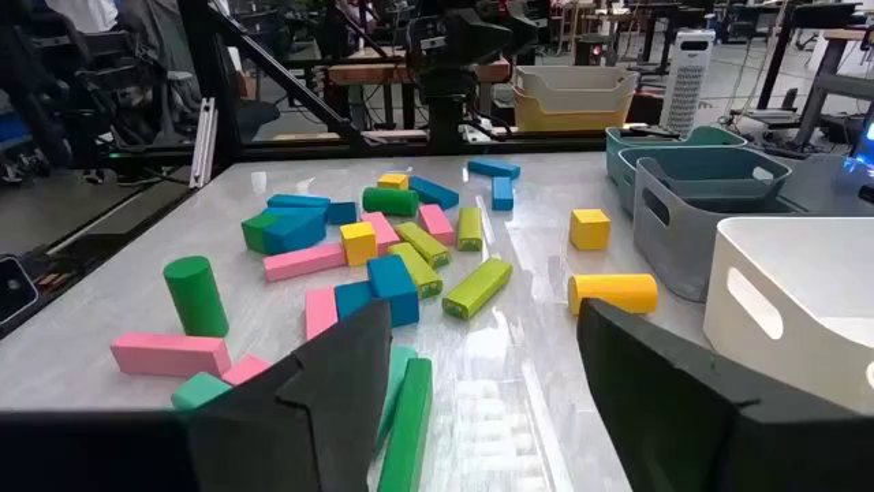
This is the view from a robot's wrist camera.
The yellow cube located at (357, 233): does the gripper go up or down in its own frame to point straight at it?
down
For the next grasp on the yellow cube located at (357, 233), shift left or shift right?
left
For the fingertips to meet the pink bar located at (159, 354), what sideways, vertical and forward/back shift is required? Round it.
left: 20 cm, down: 12 cm and forward: 16 cm
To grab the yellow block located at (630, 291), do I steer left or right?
right
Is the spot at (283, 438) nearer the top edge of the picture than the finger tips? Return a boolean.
false
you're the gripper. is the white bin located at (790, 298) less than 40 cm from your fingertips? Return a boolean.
true
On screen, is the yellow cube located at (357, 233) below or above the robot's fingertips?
above
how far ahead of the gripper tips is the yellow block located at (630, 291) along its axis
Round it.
21 cm
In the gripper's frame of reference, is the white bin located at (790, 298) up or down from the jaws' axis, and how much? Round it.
down: 5 cm
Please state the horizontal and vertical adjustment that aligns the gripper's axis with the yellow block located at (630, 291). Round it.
right: 14 cm and down: 9 cm
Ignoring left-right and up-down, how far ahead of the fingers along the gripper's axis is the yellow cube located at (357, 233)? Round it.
31 cm
